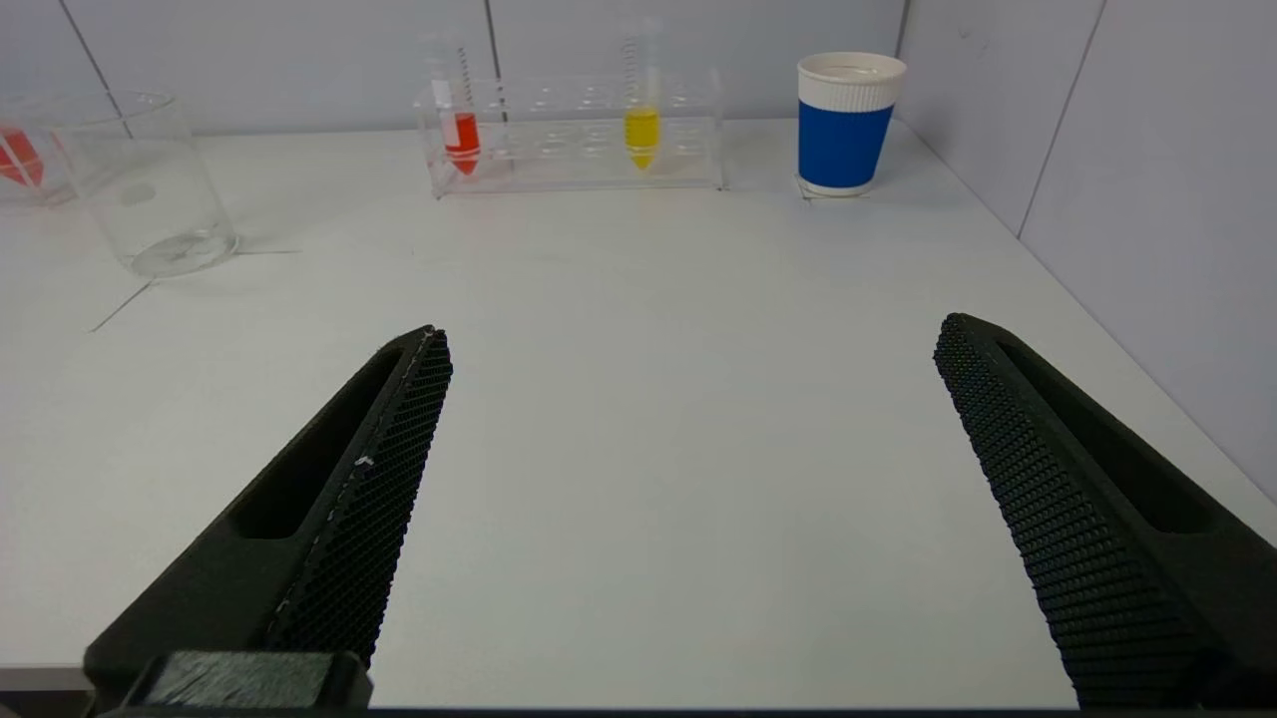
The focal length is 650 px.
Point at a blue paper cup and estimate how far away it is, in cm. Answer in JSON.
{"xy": [849, 81], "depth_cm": 44.3}
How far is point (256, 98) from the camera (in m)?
0.66
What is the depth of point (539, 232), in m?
0.47
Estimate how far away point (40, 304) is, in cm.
41.7
